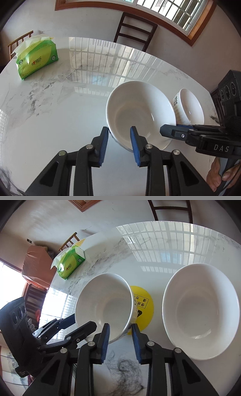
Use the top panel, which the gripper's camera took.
In this image, the depth of the spot at (105,29) is roughly 66.5cm.
In the real scene, the large white bowl at (139,114) and the spot at (61,147) are separated by 15.6cm, point to point.
The photo places the spot at (71,132) at a depth of 13.9cm.
